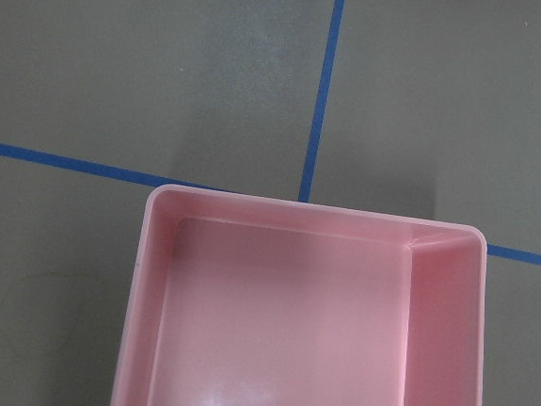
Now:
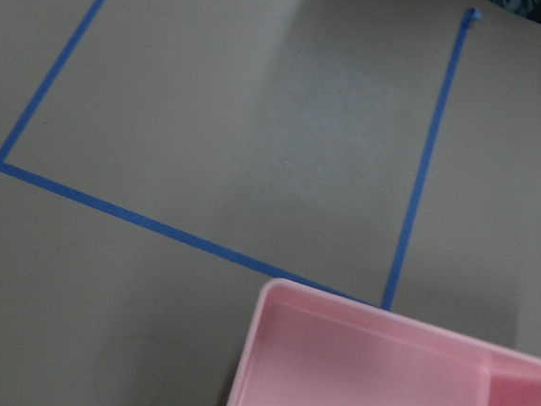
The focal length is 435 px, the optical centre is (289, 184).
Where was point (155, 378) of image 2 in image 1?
[71, 310]
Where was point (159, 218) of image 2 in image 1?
[46, 147]
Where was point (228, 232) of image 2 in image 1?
[125, 151]
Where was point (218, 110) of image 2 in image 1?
[94, 19]
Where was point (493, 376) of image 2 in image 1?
[414, 251]
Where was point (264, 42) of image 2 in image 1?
out of view
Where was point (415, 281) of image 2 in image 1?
[331, 173]
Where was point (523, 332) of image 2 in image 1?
[442, 207]
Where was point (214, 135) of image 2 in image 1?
[94, 48]
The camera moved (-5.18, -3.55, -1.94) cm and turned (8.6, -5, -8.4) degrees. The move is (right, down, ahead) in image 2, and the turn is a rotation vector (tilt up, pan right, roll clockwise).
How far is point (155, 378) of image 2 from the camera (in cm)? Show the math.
In image 1: (71, 310)
Lens distortion: small
With the camera's turn undone = (71, 310) rotated by (-8.6, 5, 8.4) degrees = (86, 346)
Disparity in x = 86 - 155 = -69 px
Pixels from centre = 86 - 289 = -203 px
Depth = (focal length * move right - pixels from centre * move ahead) / disparity = (435 * (-5.18) - (-203) * (-1.94)) / (-69) = (-2253.3 - 393.82) / (-69) = -2647.12 / (-69) = 38.4 cm
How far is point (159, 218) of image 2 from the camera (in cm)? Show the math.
In image 1: (46, 147)
Lens distortion: small
With the camera's turn undone = (46, 147) rotated by (-8.6, 5, 8.4) degrees = (98, 182)
Disparity in x = 98 - 159 = -61 px
Pixels from centre = 98 - 289 = -191 px
Depth = (focal length * move right - pixels from centre * move ahead) / disparity = (435 * (-5.18) - (-191) * (-1.94)) / (-61) = (-2253.3 - 370.54) / (-61) = -2623.84 / (-61) = 43.0 cm
